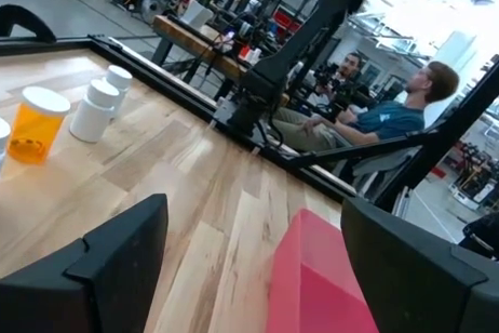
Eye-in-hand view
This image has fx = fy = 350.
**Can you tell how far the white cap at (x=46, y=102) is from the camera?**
Approximately 13.2 in.

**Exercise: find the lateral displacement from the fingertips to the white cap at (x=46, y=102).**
7.3 in to the left.

